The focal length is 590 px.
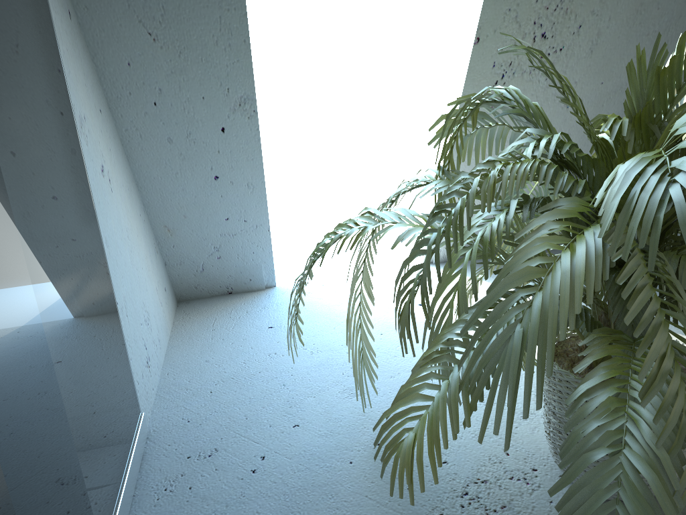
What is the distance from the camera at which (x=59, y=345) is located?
1.01 m

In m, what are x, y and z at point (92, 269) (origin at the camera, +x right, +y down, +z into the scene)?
(-0.54, 0.03, 1.28)

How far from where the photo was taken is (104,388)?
1.24m

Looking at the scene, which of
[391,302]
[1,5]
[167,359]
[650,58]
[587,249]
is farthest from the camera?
[391,302]

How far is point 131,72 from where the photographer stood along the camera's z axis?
1629 millimetres

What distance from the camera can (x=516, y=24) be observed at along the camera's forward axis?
176 cm

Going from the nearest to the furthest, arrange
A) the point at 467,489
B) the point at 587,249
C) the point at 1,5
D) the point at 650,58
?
the point at 587,249
the point at 650,58
the point at 1,5
the point at 467,489

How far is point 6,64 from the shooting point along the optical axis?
0.96m

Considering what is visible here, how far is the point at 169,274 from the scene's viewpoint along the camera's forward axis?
7.75ft

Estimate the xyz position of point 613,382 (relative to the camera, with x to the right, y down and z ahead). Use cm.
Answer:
(34, 16, 75)

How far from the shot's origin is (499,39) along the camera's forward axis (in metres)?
1.79

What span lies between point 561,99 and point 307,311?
56.7 inches

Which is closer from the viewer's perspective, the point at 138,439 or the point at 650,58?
the point at 650,58

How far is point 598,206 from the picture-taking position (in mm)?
922

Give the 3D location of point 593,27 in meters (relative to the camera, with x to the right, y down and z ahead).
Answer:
(0.77, -0.71, 1.83)

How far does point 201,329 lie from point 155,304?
27 cm

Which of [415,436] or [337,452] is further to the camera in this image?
[337,452]

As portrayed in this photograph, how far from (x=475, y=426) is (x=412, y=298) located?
2.24ft

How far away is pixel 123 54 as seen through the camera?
1.58 m

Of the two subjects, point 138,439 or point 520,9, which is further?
point 520,9

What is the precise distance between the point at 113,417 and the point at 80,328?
25 cm

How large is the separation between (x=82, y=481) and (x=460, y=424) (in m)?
0.86

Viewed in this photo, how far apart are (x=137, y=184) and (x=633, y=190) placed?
1614 millimetres
